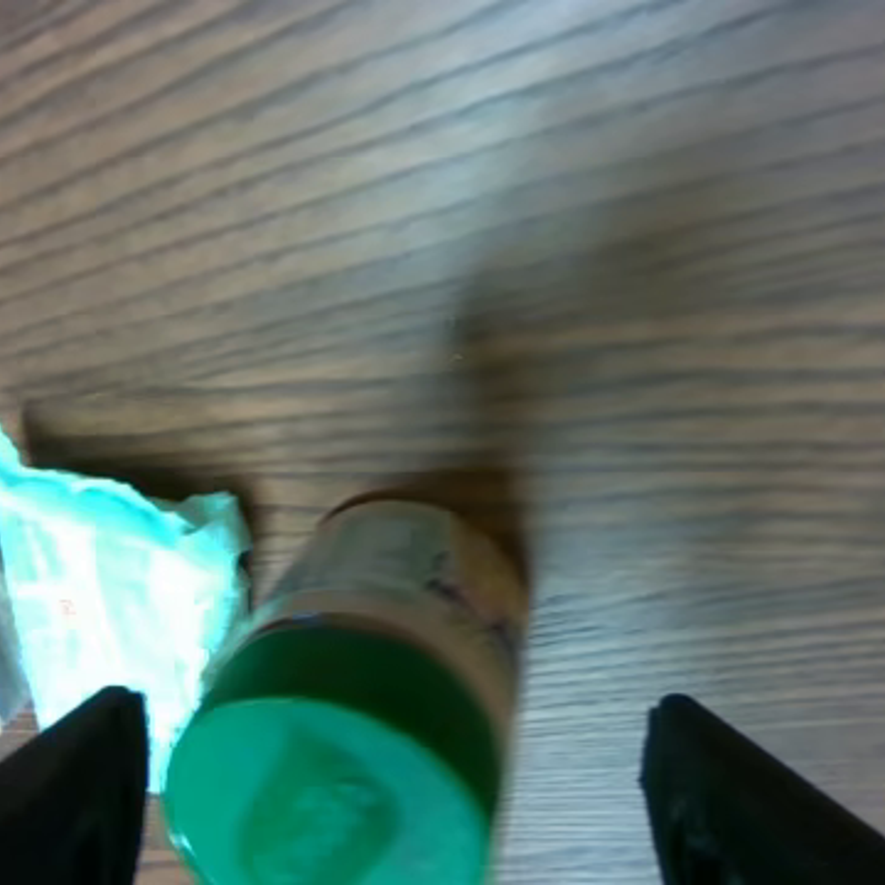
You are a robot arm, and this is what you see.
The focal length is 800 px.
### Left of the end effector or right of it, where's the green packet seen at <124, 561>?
The green packet seen at <124, 561>? left.

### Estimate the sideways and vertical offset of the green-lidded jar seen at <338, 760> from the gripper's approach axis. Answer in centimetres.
Aligning the claw with the green-lidded jar seen at <338, 760> in the gripper's frame takes 1.2 cm to the left and 4.2 cm down.

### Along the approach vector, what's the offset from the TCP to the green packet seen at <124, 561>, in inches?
I'd say 4.0 in.

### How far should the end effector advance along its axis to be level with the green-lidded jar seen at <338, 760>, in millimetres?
About 35 mm.

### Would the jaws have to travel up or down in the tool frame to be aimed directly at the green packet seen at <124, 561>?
To aim directly at the green packet seen at <124, 561>, the end effector must shift, in its own frame, down.

